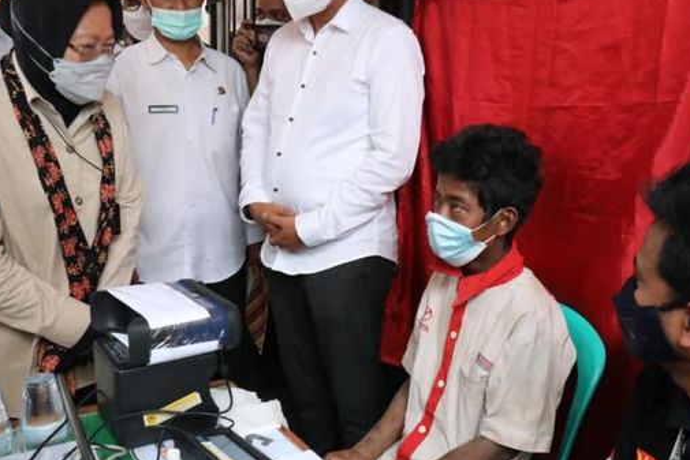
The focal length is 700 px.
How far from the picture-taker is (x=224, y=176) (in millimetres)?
2352

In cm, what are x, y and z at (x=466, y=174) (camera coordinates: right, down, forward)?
(27, -12, 151)

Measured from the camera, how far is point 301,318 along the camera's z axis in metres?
2.15

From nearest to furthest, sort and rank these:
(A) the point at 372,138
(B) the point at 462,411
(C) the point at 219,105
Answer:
1. (B) the point at 462,411
2. (A) the point at 372,138
3. (C) the point at 219,105

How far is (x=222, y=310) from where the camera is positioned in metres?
1.23

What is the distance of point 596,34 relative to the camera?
1.57 m

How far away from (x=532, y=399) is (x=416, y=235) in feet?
2.84

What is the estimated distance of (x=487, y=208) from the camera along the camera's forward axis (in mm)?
1498

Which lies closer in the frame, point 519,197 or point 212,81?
point 519,197

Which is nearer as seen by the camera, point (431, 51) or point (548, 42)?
point (548, 42)

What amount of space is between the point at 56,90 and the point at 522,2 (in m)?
1.16

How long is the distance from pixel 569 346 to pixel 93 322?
3.05 ft

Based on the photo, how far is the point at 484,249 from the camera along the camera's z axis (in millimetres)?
1520

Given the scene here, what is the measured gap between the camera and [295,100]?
6.85 ft

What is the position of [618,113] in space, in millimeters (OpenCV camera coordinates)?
(609, -259, 1521)

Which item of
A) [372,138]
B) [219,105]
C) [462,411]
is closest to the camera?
[462,411]

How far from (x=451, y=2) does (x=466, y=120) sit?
0.35 m

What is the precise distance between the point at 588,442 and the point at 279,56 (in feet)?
4.72

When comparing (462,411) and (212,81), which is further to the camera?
(212,81)

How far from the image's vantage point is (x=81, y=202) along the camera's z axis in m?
1.71

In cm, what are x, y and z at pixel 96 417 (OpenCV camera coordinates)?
(-46, 35, 132)

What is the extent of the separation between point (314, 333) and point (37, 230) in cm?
84

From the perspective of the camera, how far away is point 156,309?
120 centimetres
